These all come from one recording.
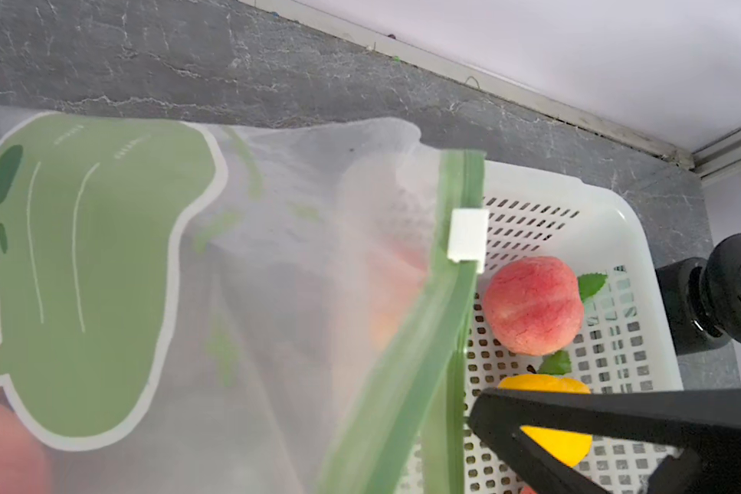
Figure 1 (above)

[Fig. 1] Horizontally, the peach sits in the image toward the right.
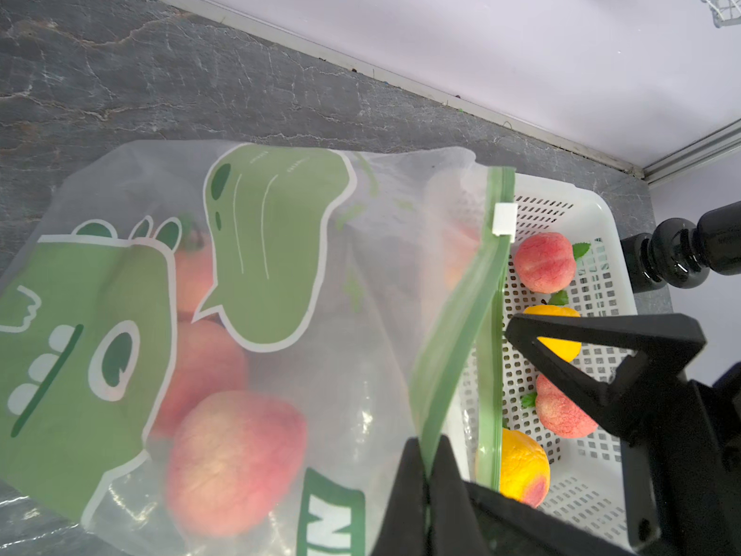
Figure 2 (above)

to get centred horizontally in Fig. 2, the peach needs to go left.
